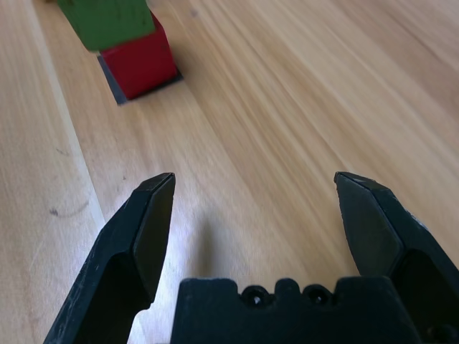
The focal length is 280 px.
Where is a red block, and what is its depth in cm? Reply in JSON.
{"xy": [140, 64], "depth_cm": 17.5}
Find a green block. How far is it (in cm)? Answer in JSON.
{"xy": [104, 24], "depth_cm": 14.5}
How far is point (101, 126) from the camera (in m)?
0.183
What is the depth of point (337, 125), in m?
0.178
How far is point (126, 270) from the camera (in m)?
0.080
